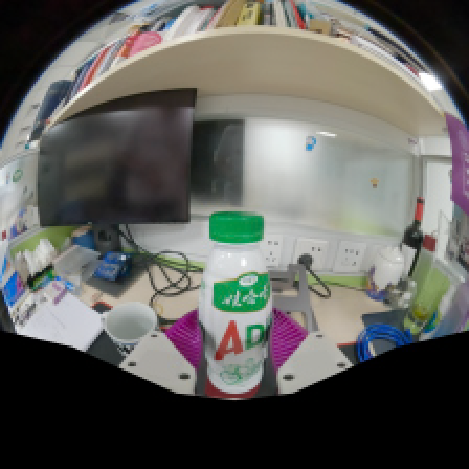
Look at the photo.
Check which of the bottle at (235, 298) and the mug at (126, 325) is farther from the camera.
The mug.
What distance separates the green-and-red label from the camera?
9.9 cm.
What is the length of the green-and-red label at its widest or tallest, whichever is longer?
3.2 cm.
